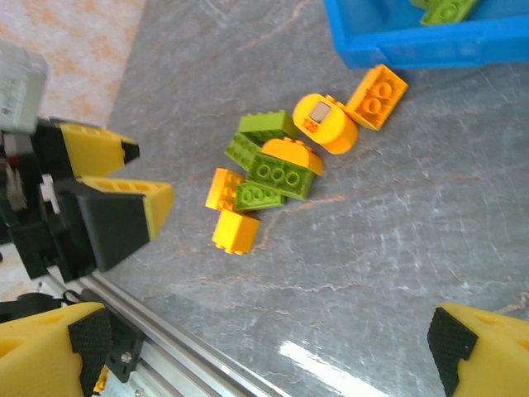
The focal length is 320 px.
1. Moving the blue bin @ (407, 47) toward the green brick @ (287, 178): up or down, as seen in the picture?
Down.
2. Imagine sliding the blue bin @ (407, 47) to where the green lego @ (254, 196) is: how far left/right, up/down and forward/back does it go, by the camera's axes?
126 millimetres left, 118 millimetres down, 110 millimetres forward.
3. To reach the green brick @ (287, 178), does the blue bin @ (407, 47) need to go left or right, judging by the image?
Left.
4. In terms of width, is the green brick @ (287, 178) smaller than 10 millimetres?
No.
